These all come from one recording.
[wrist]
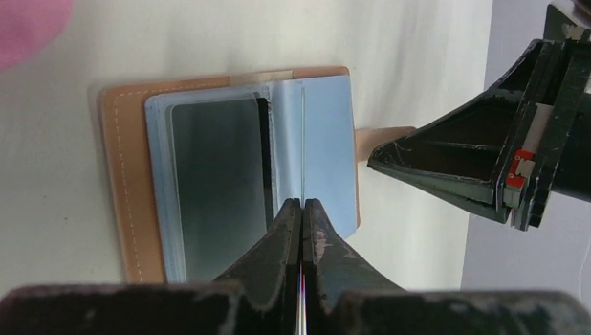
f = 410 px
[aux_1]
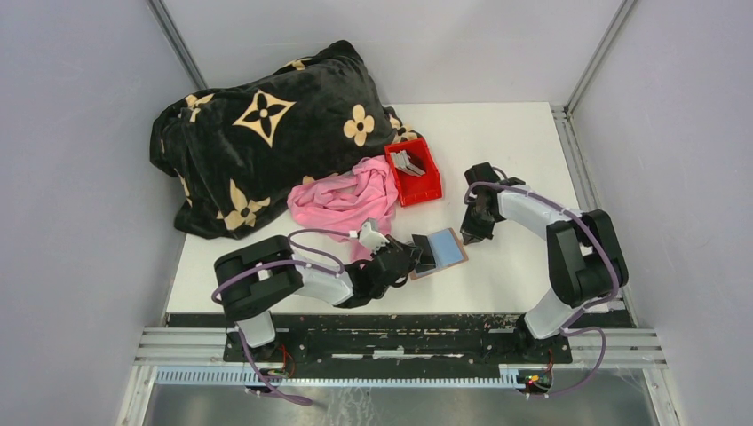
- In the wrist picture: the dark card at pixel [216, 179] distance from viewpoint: 6.5 inches
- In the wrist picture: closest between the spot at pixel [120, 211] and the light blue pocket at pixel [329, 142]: the spot at pixel [120, 211]
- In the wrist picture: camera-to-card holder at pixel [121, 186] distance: 5.5 inches
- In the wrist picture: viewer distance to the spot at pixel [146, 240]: 5.8 inches
